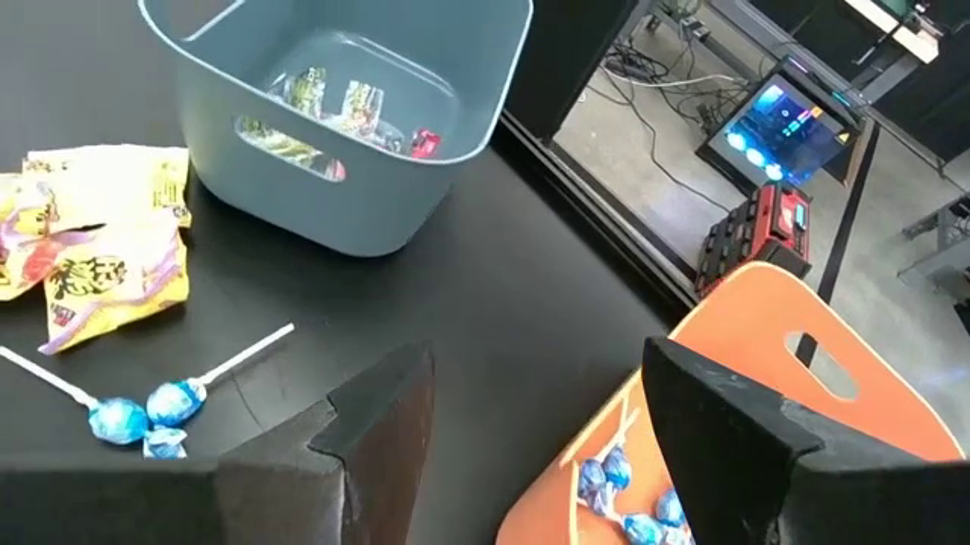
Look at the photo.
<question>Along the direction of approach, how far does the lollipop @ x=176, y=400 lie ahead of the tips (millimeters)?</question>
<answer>It's 104 mm.</answer>
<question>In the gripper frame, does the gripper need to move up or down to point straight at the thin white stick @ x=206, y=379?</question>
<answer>You'd move down.</answer>
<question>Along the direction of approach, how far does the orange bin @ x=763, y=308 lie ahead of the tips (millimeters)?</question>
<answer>It's 215 mm.</answer>
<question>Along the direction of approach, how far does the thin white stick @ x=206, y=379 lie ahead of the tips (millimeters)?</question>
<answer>It's 124 mm.</answer>
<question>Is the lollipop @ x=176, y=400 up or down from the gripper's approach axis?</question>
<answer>In the gripper frame, the vertical direction toward the lollipop @ x=176, y=400 is down.</answer>
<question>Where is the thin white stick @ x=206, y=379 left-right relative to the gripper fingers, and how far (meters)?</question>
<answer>It comes to 0.161 m left.</answer>
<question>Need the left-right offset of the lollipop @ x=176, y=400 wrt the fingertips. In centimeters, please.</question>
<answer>Just about 16.4 cm left.</answer>
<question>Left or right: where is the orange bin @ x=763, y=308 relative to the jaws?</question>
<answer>Confirmed: right.</answer>
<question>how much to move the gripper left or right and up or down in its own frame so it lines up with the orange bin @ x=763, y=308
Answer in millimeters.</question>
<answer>Move the gripper 178 mm right and 86 mm down.</answer>
